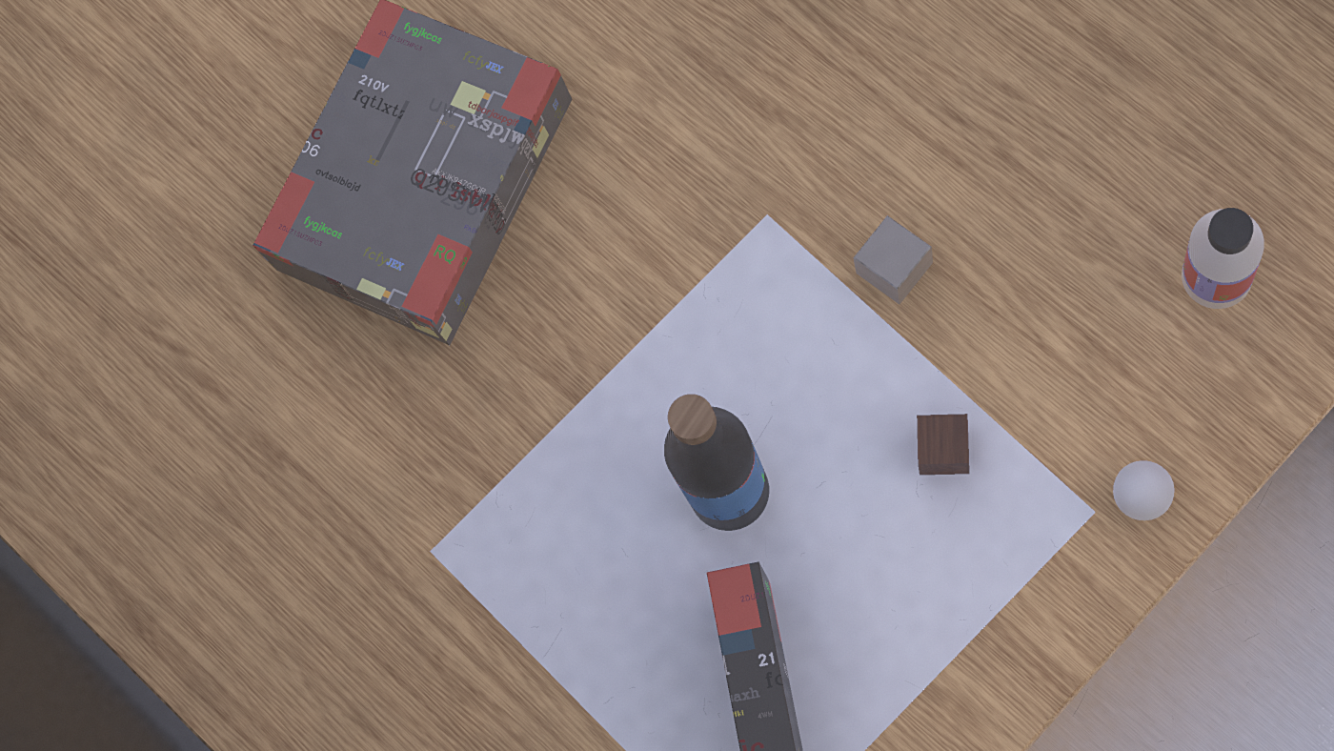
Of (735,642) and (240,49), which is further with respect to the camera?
(240,49)

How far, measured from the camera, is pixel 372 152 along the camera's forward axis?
5.901ft

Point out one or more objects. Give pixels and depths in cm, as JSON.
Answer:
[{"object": "ball", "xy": [1143, 490], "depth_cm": 167.8}, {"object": "bottle", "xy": [715, 463], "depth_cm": 159.4}]

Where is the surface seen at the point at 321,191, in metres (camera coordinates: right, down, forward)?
(-0.260, -0.139, 1.796)

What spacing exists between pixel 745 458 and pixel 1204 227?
1.199 feet

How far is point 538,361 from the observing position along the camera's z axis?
1806 mm

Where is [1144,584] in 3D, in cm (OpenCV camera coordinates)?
(34.2, 15.0, 170.3)

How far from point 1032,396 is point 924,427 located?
0.301 ft

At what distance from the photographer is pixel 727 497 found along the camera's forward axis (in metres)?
1.648

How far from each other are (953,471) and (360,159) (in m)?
0.502

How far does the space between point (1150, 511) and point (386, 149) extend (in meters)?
0.625

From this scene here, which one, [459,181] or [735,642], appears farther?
[459,181]

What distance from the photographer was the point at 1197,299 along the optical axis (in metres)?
1.744

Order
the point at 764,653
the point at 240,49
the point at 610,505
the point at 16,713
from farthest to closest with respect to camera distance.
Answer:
the point at 240,49 > the point at 610,505 > the point at 764,653 > the point at 16,713

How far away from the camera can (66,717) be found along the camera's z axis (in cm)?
153.2

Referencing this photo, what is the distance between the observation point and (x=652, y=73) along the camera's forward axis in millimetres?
1854

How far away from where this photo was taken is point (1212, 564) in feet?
8.185

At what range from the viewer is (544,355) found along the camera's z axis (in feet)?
5.928
